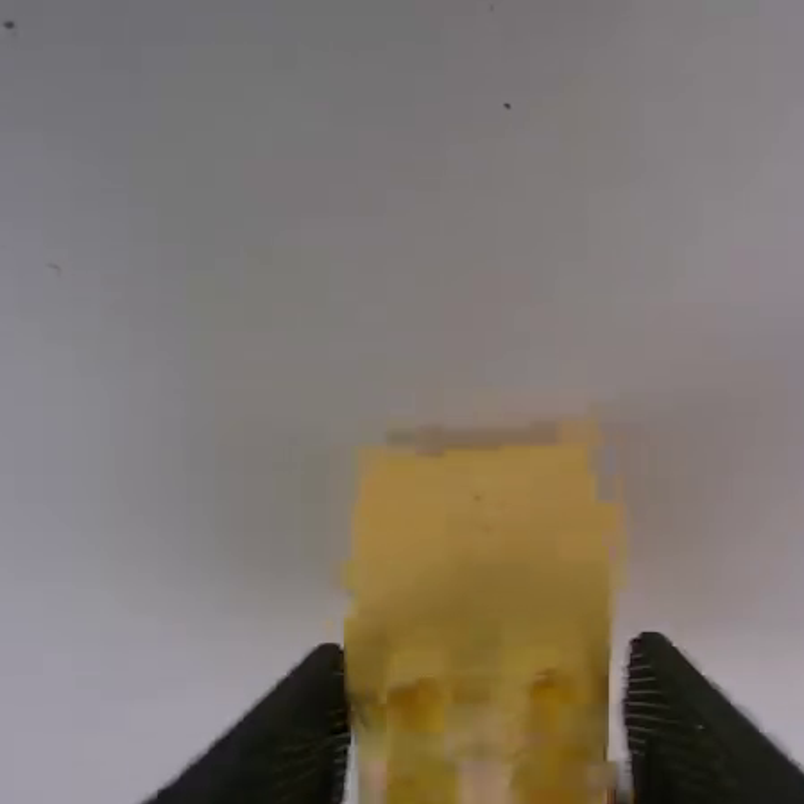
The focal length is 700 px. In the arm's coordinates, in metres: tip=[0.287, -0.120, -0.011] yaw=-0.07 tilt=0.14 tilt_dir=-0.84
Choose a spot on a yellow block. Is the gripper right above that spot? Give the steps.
Yellow block: at (482, 568)
Spot straight below the gripper: (491, 677)
Error right in the image ≈ -0.001 m
Error up in the image ≈ 0.021 m
Image right, in the arm's axes = (cos(yaw), sin(yaw)) = (cos(-0.07), sin(-0.07)) = (0.998, -0.070)
Image up, in the arm's axes = (-sin(yaw), cos(yaw)) = (0.070, 0.998)
Move = error right × image right + error up × image up = -0.001 × (0.998, -0.070) + 0.021 × (0.070, 0.998) = (0.000, 0.021) m
Target = tip + move = (0.287, -0.120) + (0.000, 0.021) = (0.287, -0.099) m
Distance to move = √(0.000² + 0.021²) = 0.021 m
Lined up (within 0.02 m)? 0.021 ≥ 0.02, so no
